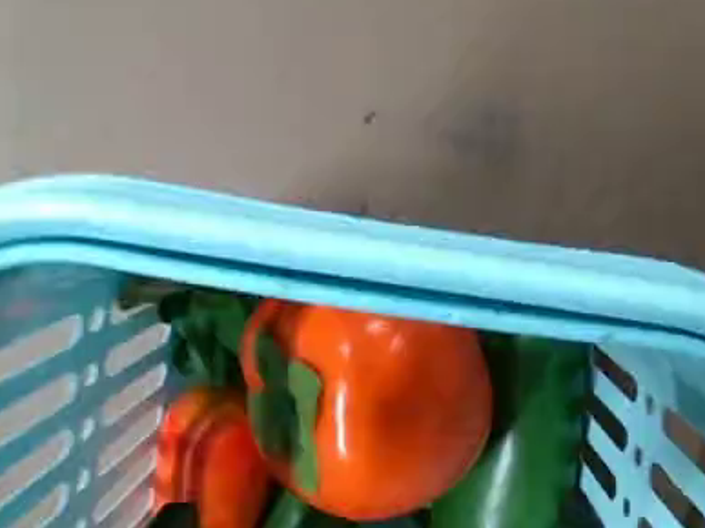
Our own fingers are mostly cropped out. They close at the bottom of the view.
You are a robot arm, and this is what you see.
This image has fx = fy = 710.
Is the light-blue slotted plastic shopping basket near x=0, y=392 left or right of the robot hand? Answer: left
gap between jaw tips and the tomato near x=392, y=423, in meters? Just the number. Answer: 0.043
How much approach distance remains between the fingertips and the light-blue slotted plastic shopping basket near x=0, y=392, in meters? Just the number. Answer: 0.007
